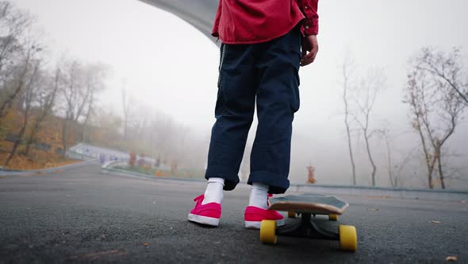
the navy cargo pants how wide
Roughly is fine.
Around 31 cm

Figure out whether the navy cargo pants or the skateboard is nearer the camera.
The skateboard

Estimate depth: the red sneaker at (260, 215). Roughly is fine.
Around 113 cm

